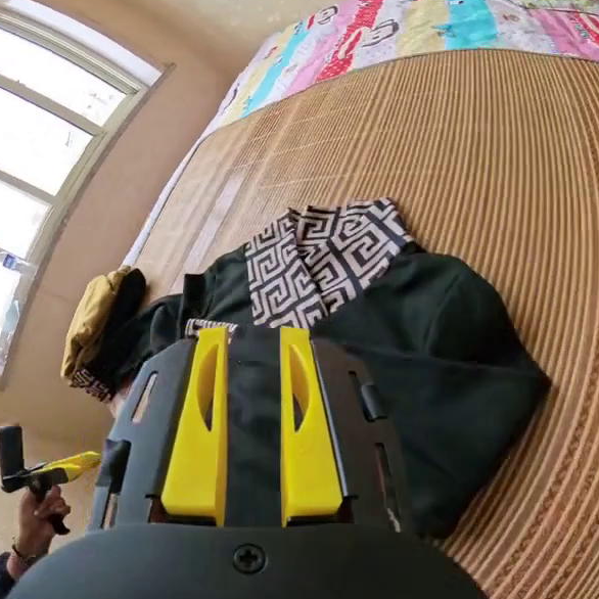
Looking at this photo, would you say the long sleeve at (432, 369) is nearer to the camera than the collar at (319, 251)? Yep.
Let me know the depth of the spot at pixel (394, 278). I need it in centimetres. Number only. 30.4
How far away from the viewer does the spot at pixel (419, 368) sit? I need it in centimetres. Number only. 23.8
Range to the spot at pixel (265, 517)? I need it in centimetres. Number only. 25.7
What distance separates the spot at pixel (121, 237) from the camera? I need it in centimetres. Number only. 133.7
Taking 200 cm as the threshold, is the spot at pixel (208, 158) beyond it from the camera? Nope.
